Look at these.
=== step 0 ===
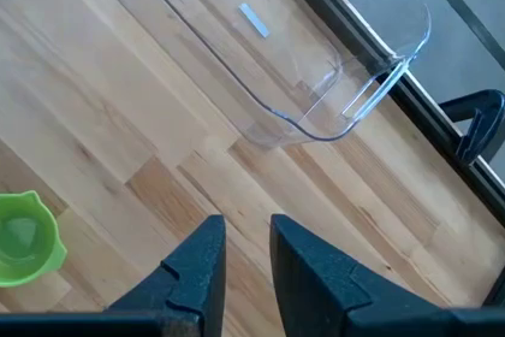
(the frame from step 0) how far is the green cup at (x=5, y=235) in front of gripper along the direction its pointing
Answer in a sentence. For the fingertips to be even with the green cup at (x=5, y=235), the arm must advance 17.3 cm.
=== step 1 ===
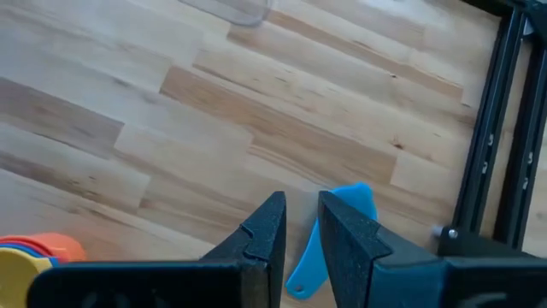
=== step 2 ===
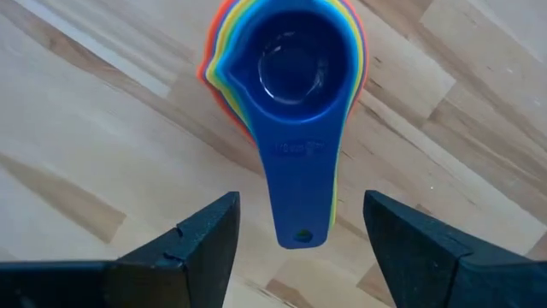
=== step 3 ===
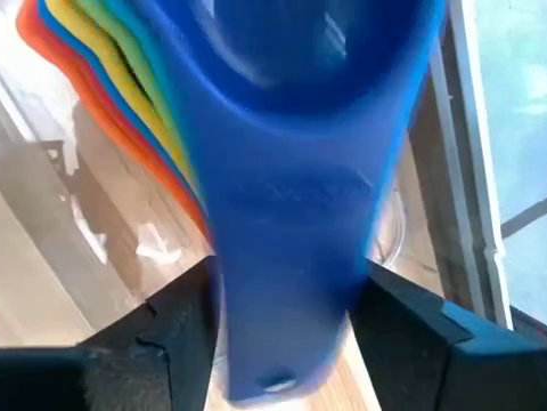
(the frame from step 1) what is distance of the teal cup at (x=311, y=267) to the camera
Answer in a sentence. The z-distance from the camera to the teal cup at (x=311, y=267) is 28.6 cm.
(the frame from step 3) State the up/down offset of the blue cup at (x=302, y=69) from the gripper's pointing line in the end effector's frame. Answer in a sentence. According to the wrist camera, the blue cup at (x=302, y=69) sits relative to the claw's center line at 5.5 cm up.
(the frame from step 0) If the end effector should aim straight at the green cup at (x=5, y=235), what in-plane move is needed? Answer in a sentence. To face the green cup at (x=5, y=235) head-on, the hand should translate 17.7 cm left and 10.6 cm down.
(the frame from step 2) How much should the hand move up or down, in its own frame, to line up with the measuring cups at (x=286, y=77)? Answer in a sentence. Viewed through the wrist-mounted camera, the measuring cups at (x=286, y=77) are displaced vertically from the gripper's boresight by 4.3 cm up.
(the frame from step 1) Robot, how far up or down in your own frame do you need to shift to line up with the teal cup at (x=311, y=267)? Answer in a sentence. Aligning the fingers with the teal cup at (x=311, y=267), as seen in the wrist camera, takes a vertical move of 15.4 cm down.
